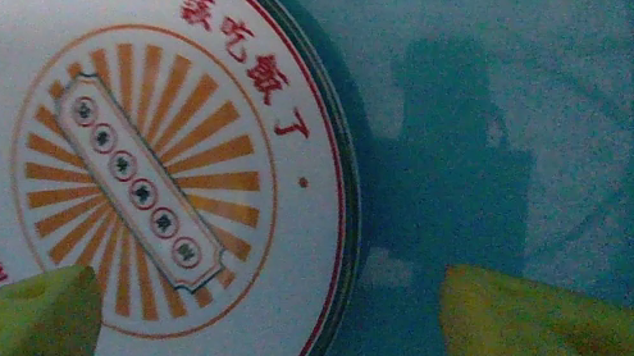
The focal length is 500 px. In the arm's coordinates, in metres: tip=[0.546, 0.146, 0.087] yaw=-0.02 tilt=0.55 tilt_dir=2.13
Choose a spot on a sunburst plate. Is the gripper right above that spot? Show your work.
Sunburst plate: pixel (138, 164)
Going straight down, the gripper lands at: (329, 221)
Offset right in the picture ≈ -0.070 m
Offset up in the picture ≈ 0.013 m
Picture right, in the arm's axes = (cos(yaw), sin(yaw)) = (cos(-0.02), sin(-0.02)) = (1.000, -0.020)
Picture up, in the arm's axes = (-sin(yaw), cos(yaw)) = (0.020, 1.000)
Move = offset right × picture right + offset up × picture up = -0.070 × (1.000, -0.020) + 0.013 × (0.020, 1.000) = (-0.070, 0.014) m
Goal = tip + move = (0.546, 0.146) + (-0.070, 0.014) = (0.476, 0.160) m
Distance to move = √((-0.070)² + 0.014²) = 0.071 m
Lined up (within 0.02 m)? 0.071 ≥ 0.02, so no
